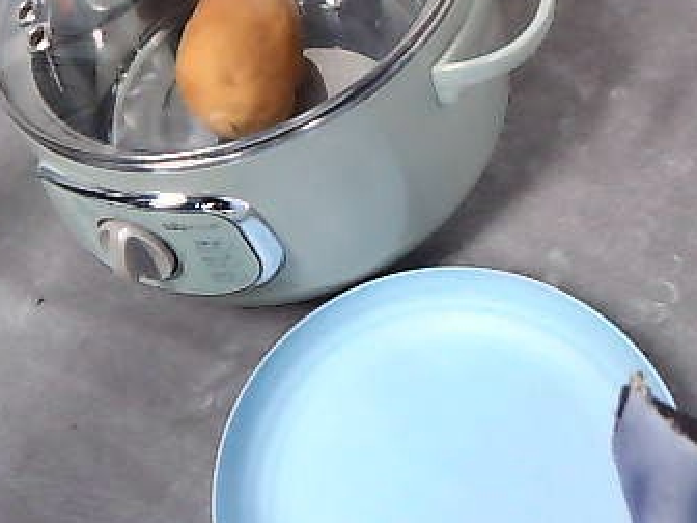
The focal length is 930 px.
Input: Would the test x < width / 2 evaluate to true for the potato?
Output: Yes
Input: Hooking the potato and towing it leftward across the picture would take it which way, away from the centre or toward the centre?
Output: Away from the centre
